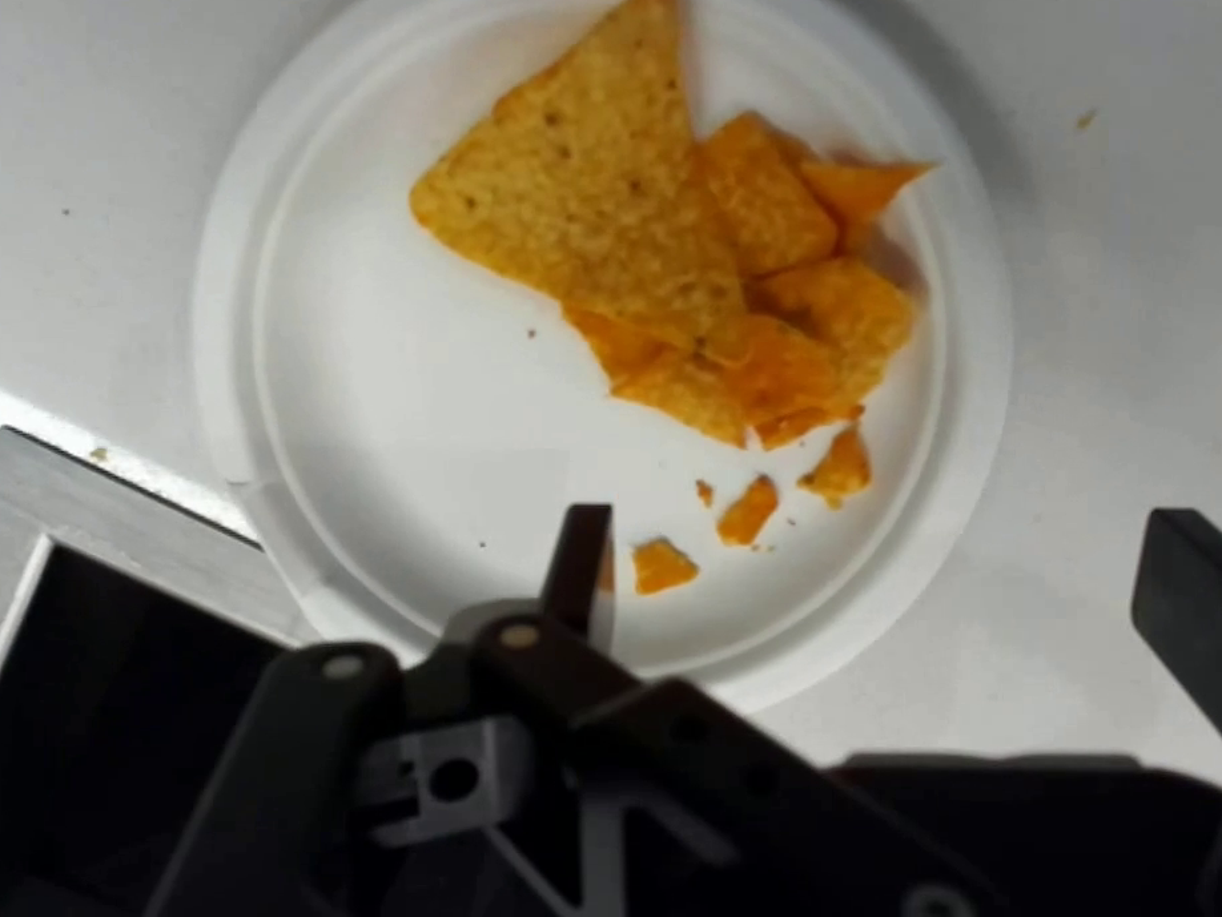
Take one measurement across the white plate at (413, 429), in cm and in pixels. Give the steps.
Physical span ≈ 15.6 cm
Edges: (202, 255), (1009, 372)
Span in pixels = √((1009 - 202)² + (372 - 255)²) = 815 px
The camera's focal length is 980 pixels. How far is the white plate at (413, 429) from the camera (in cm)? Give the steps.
Distance from the camera = focal length · physical span / span in pixels = 980 · 15.6 / 815 = 18.8 cm
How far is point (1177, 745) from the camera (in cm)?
21.9
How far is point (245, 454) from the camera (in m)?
0.20
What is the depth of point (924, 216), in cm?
18.2
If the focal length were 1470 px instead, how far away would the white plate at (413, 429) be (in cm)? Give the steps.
Distance from the camera = focal length · physical span / span in pixels = 1470 · 15.6 / 815 = 28.1 cm
